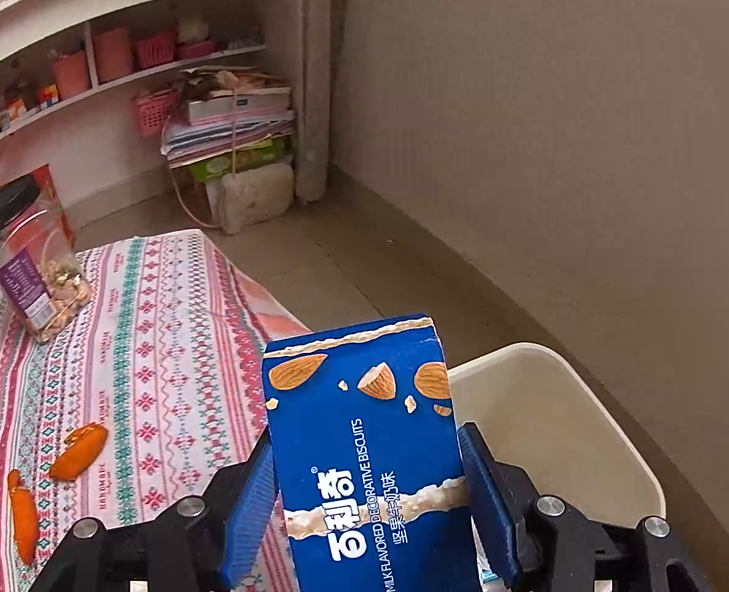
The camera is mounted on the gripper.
Input: How far is the point at column 279, row 203 from the point at column 346, row 99? (in m) Just the number.
Output: 0.330
Input: How far is the point at column 654, row 340 from the point at column 651, row 274? (in m) Just the number.
Output: 0.096
Input: How far is the point at column 505, row 37 from the point at column 266, row 102? (in m) Just the number.
Output: 0.577
Input: What's the depth of the point at column 654, row 340 in this frame? (in m) Just the number.
Output: 0.419
Input: Determine whether the point at column 279, row 203 is positioned farther from the camera than the point at column 505, row 37.
Output: Yep
Input: Depth estimate for the point at column 266, row 102, please. (in m) Just the number.
Output: 0.820
Input: I want the one farther from the camera, the point at column 651, row 274 or the point at column 76, row 434.
Output: point at column 651, row 274
